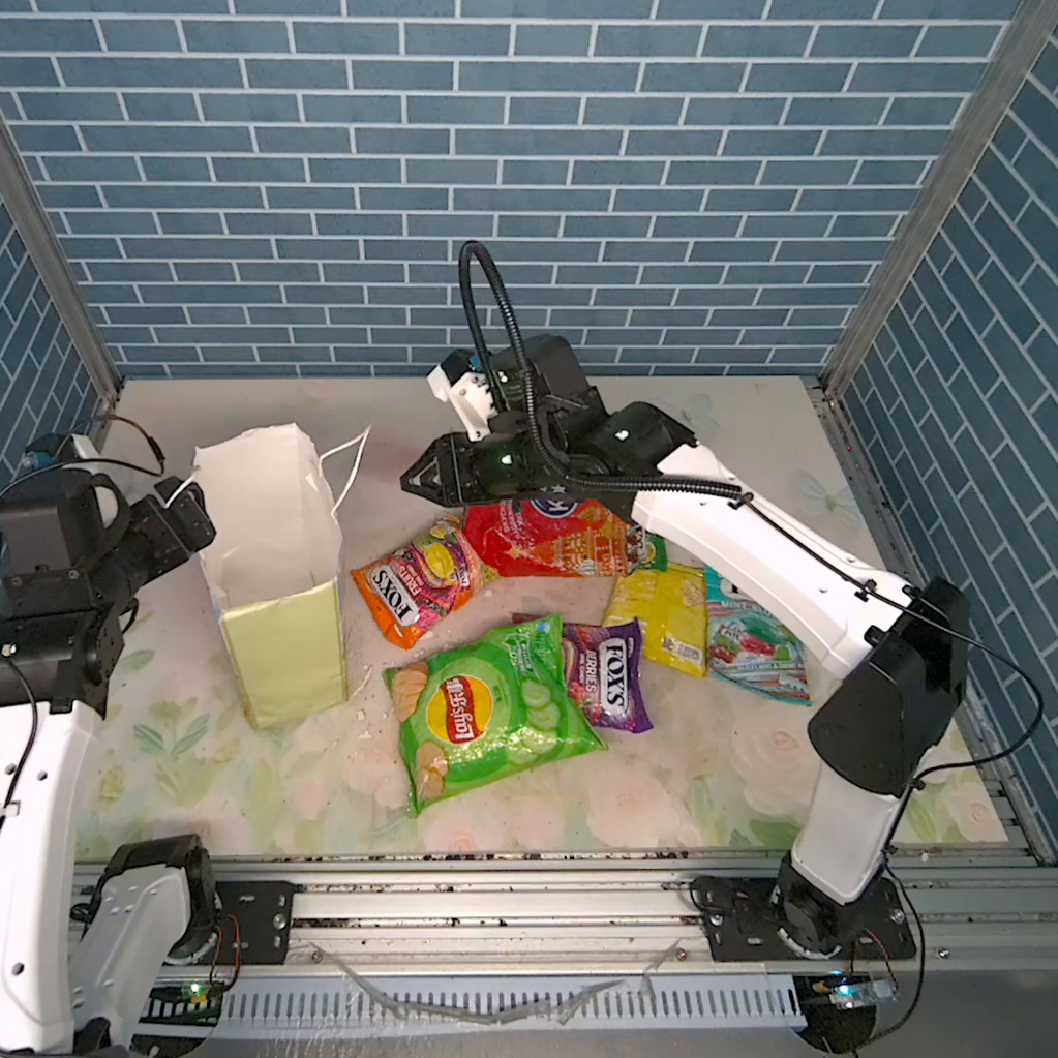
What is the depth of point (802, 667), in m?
0.910
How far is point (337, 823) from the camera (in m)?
0.815
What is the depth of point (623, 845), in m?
0.809
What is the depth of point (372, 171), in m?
0.983
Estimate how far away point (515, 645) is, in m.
0.863
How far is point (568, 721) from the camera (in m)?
0.813
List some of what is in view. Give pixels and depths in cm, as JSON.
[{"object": "purple Fox's candy packet", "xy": [602, 661], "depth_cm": 88.4}, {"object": "aluminium mounting rail", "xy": [436, 928], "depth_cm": 76.6}]
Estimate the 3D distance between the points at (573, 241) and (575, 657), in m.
0.569
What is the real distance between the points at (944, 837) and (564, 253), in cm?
82.9
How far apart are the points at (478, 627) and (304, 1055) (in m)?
0.456
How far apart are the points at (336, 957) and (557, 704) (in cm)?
32.6
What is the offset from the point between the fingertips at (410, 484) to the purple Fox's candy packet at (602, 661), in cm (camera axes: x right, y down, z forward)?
21.8, 21.0, 10.7
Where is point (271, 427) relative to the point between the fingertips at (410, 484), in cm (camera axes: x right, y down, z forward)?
-15.2, -5.9, 4.9
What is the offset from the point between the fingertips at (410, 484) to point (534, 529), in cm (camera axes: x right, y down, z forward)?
15.0, 6.6, 19.9
